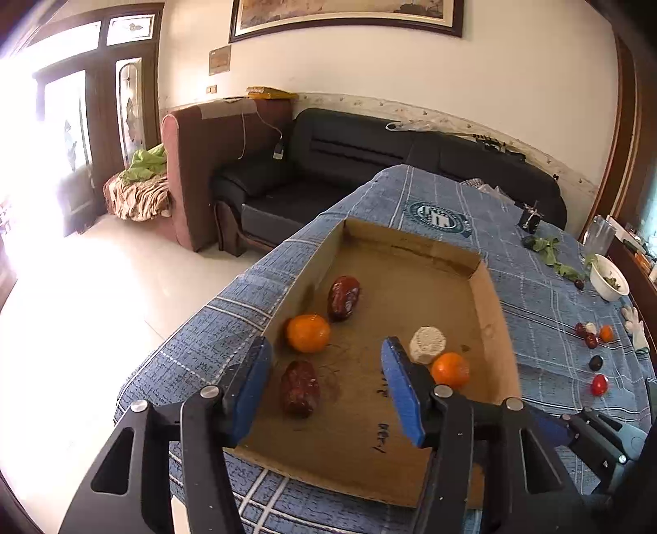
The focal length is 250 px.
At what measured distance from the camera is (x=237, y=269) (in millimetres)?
1426

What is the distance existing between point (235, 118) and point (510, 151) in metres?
1.67

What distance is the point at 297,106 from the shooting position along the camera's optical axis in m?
1.60

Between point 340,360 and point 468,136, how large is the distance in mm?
1587

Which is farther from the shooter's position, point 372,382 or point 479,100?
point 479,100

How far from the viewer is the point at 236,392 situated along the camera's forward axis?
76 mm

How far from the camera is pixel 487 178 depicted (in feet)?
3.67

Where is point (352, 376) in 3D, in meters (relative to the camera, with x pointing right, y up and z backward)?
(0.021, -0.079, -0.189)

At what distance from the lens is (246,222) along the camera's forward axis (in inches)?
50.83

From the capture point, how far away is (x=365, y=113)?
144.9 cm

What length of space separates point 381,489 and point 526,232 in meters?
0.65

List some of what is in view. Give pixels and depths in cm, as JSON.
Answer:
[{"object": "wrinkled red date", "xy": [301, 388], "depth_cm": 15.5}, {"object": "cardboard tray", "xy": [499, 329], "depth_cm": 20.8}]

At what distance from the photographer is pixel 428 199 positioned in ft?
1.75

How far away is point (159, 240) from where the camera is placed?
1574 millimetres

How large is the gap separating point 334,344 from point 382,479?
0.12 m

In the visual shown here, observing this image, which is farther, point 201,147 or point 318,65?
point 318,65

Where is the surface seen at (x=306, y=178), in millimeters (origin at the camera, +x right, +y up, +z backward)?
(-135, 624, -1546)

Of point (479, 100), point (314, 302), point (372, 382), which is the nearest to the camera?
point (372, 382)
